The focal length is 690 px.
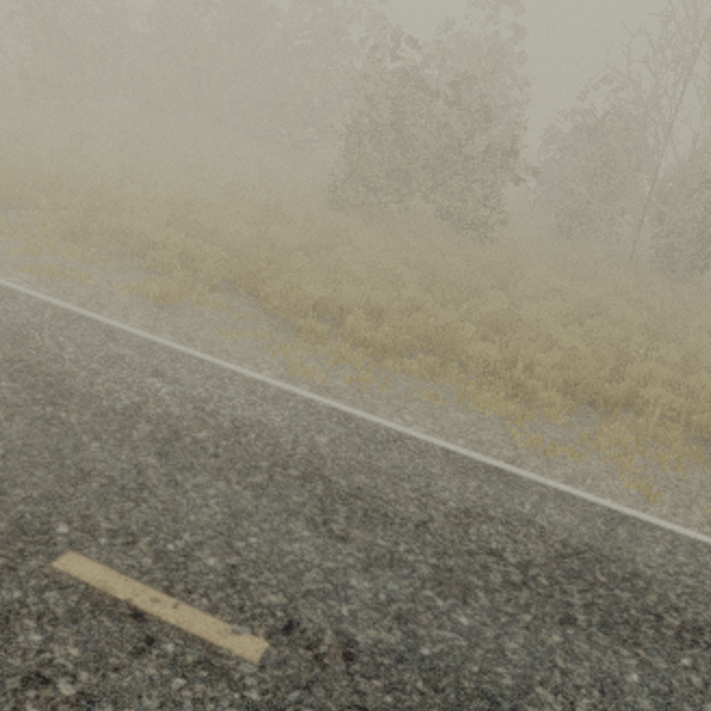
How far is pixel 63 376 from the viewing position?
7.08 meters

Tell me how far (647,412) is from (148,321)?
7074mm

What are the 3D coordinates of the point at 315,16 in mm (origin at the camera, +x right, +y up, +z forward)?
(-1409, 12493, 25021)

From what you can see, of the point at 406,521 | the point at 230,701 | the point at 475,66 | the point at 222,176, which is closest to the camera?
the point at 230,701

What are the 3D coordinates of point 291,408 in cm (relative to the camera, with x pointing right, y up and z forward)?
(-66, -55, 750)

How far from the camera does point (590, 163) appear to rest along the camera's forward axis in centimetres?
2103

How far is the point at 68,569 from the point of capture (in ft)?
15.3

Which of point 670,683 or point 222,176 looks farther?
point 222,176

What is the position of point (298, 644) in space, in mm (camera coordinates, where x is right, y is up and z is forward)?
(-337, -1779, 4427)

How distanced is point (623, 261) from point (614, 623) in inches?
635

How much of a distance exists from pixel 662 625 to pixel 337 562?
2544 millimetres

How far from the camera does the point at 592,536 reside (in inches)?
248

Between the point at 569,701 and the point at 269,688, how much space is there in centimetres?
188

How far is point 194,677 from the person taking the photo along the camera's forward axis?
408 centimetres

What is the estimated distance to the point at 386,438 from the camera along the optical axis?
7310mm

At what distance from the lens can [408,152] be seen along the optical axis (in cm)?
1848

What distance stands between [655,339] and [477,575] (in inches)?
348

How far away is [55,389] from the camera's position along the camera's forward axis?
679 cm

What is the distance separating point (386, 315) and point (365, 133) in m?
8.82

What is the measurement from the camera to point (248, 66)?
2633cm

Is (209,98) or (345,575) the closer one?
(345,575)

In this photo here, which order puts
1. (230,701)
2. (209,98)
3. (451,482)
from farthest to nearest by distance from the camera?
(209,98), (451,482), (230,701)

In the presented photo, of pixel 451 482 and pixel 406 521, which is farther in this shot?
pixel 451 482
